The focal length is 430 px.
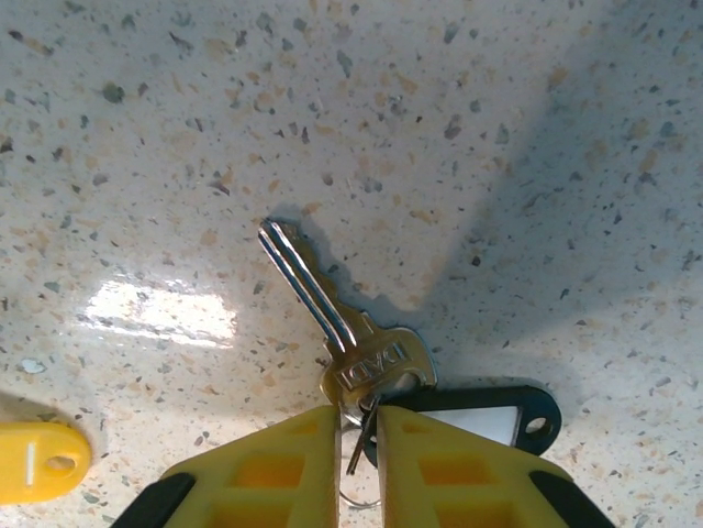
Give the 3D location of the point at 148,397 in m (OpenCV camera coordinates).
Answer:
(-0.047, 0.030, 0.098)

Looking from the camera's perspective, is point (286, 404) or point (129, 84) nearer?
point (129, 84)

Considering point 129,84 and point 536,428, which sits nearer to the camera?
point 129,84

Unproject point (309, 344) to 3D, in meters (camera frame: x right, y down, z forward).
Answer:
(-0.010, 0.017, 0.095)

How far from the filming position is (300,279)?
89mm

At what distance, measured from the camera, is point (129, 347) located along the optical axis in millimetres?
94

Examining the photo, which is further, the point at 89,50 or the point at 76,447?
the point at 76,447

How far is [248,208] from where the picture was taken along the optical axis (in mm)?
85

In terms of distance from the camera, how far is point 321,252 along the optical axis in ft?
0.291

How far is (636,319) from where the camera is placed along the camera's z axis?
0.097m

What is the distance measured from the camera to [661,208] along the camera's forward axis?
89 millimetres

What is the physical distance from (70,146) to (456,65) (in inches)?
2.87

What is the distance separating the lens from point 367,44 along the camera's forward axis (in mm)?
76

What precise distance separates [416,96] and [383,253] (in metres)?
0.031

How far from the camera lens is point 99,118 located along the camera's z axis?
0.256ft

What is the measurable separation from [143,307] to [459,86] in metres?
0.078

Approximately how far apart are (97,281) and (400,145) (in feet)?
0.222

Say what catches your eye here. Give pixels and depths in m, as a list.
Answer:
- silver key (335, 325): 0.093 m
- yellow tag (38, 462): 0.099 m
- black tag (483, 419): 0.103 m
